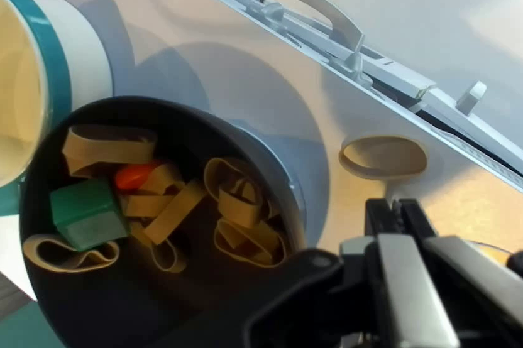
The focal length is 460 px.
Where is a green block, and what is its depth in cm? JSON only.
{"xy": [87, 213], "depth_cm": 25.8}
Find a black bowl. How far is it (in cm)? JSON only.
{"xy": [121, 304], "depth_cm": 29.4}
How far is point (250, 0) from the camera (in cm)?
38.9
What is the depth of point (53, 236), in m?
0.27
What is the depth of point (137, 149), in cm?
25.9
